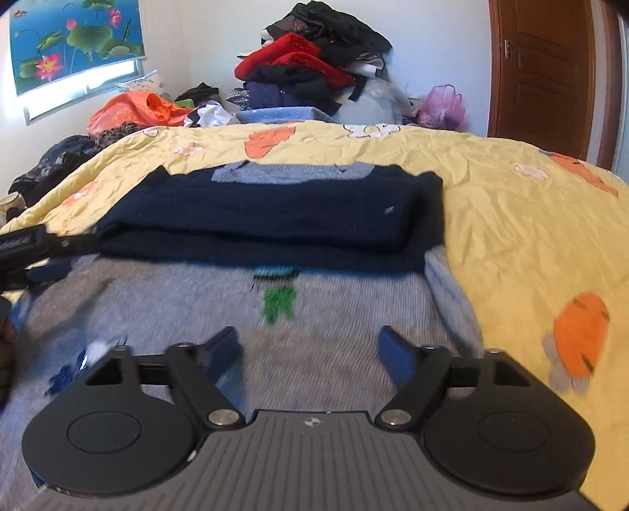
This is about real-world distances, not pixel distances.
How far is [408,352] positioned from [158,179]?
0.391 meters

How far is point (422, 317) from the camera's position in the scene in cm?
15.6

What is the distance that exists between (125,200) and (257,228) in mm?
209

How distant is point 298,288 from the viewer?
0.189 meters

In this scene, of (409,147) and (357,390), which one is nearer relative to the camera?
(357,390)

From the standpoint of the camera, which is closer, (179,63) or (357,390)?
(357,390)

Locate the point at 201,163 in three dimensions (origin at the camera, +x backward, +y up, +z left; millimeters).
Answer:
(-444, 165, 182)

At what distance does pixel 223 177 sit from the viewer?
1.181 feet

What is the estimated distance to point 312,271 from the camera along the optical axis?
0.661 ft

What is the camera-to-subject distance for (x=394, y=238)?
19.7 cm

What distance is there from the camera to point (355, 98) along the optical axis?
5.001ft

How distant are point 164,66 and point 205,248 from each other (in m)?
2.797

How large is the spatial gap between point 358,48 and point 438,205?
5.827ft

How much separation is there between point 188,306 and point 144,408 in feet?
0.453

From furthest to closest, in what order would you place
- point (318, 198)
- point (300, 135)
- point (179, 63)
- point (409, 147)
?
point (179, 63) → point (300, 135) → point (409, 147) → point (318, 198)

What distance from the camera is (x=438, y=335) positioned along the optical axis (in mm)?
144

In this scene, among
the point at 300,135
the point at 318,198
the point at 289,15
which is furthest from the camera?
the point at 289,15

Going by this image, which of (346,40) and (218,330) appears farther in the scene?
(346,40)

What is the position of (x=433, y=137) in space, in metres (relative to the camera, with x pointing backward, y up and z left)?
(-0.441, 0.216, -0.212)

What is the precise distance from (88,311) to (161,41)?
2.899m

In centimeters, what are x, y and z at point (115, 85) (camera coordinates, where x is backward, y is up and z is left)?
(-159.6, 138.8, 153.1)

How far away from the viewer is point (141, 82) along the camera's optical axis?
1.637 meters

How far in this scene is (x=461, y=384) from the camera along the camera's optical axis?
0.243 ft
